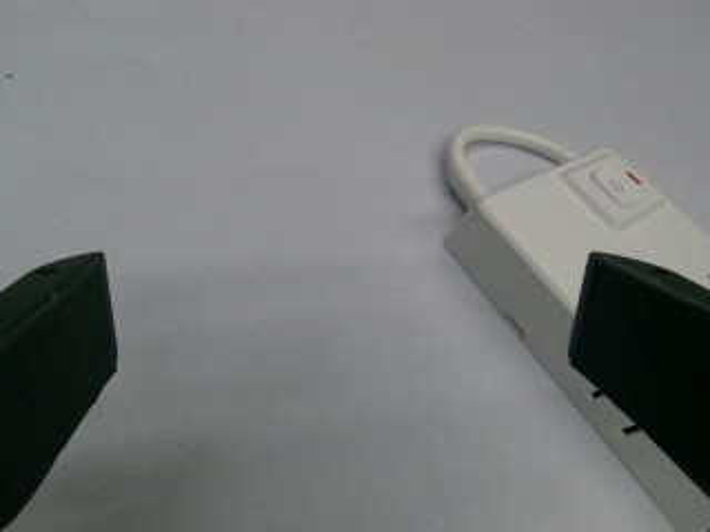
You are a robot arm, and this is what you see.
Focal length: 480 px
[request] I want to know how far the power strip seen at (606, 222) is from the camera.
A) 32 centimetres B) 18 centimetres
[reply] B
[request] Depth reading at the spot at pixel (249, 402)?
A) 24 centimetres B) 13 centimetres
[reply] B
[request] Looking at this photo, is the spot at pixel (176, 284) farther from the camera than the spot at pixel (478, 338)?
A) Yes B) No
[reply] B
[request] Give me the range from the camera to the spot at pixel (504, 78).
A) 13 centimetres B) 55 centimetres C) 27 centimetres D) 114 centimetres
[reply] C
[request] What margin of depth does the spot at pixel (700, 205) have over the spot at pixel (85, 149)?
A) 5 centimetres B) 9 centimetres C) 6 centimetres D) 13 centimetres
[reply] B
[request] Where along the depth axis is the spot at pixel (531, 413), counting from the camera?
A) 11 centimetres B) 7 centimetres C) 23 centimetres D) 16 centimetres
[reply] D
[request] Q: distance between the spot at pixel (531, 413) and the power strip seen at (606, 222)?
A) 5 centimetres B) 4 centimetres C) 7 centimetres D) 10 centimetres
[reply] C
